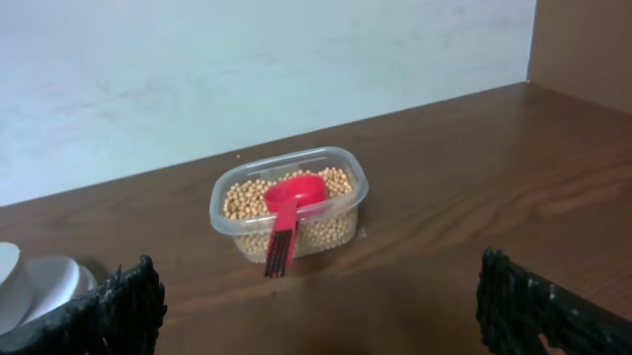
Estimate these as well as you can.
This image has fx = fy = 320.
Question: Tell me whether the red scoop sits left of the fingers. Write 1 for yes and 0 for no.
Answer: 1

Question: Give the along-axis distance from the fingertip plane to the red scoop.
Answer: 240 millimeters.

